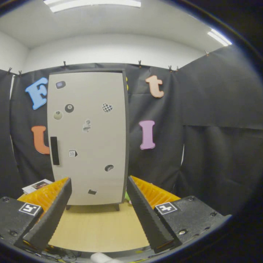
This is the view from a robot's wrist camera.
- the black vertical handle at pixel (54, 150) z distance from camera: 47.1 cm
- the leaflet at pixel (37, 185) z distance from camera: 59.9 cm
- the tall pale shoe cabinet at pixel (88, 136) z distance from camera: 51.2 cm
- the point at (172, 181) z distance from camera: 125.9 cm
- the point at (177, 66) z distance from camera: 127.1 cm
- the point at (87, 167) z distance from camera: 52.1 cm
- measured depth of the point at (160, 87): 117.6 cm
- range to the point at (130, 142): 110.7 cm
